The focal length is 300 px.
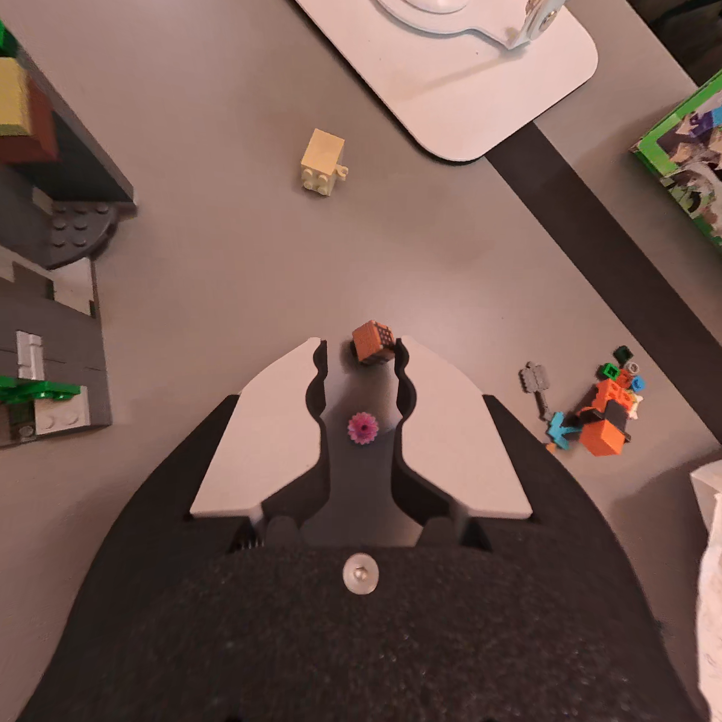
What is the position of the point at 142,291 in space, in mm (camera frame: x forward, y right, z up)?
(145, -105, 33)

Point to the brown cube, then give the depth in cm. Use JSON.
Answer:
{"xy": [371, 342], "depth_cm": 14.0}

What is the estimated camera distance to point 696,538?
16.8cm

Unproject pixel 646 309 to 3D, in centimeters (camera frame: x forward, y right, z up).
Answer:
(18.8, 17.7, 3.2)

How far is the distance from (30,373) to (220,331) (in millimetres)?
65

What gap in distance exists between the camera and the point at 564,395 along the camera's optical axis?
17.0cm

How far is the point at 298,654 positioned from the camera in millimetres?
41

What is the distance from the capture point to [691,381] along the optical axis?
0.606 ft

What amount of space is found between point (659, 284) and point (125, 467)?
0.32m

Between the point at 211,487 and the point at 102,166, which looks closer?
the point at 211,487

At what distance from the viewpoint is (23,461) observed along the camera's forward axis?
127mm

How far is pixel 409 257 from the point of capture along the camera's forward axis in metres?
0.17

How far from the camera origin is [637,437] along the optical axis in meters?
0.17

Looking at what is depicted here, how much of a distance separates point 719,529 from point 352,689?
0.617ft

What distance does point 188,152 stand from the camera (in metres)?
0.16

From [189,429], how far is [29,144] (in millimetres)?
107

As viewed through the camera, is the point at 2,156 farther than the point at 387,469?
No

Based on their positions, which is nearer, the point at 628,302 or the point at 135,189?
the point at 135,189
